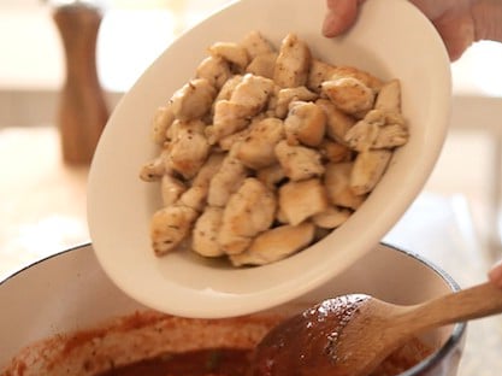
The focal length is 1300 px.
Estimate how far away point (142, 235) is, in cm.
73.2
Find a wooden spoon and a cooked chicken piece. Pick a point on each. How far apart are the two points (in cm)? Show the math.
Wooden spoon: at (365, 338), depth ≈ 70.3 cm
Cooked chicken piece: at (276, 245), depth ≈ 70.0 cm
Offset in the image plane ≈ 7.0 cm
Depth offset = 70.3 - 70.0 = 0.3 cm
Distance = √(offset in the image plane² + depth offset²) = √(7.0² + 0.3²) = 7.0 cm
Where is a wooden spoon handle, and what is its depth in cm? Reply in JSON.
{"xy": [488, 299], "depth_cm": 64.1}
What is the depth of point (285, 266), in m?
0.688
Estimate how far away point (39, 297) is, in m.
0.738
